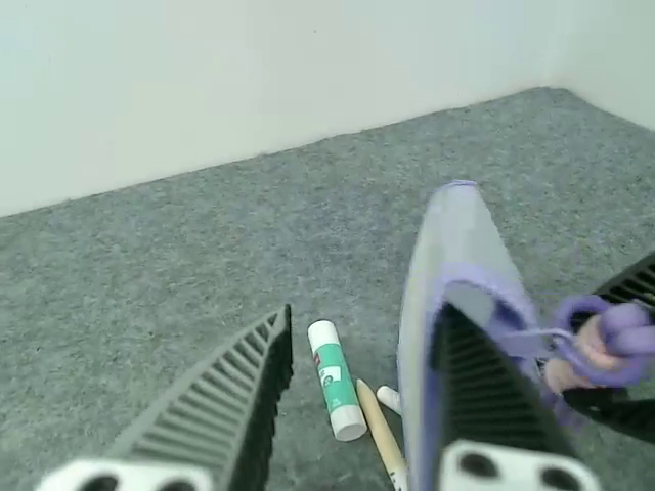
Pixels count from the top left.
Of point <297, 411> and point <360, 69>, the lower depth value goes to point <297, 411>.
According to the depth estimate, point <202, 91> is 45.9 cm from the camera.
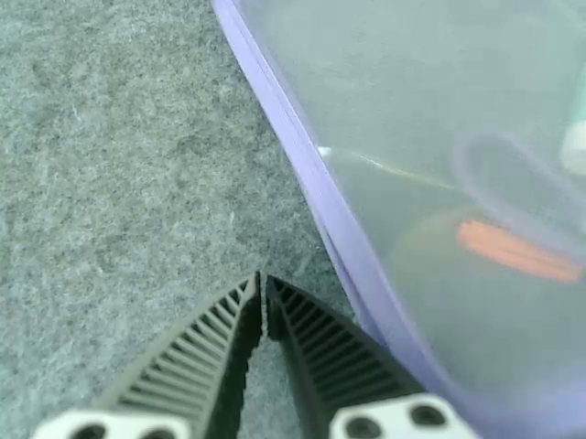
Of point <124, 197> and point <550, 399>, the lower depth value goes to point <550, 399>.
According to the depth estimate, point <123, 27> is 18.3 cm from the camera.
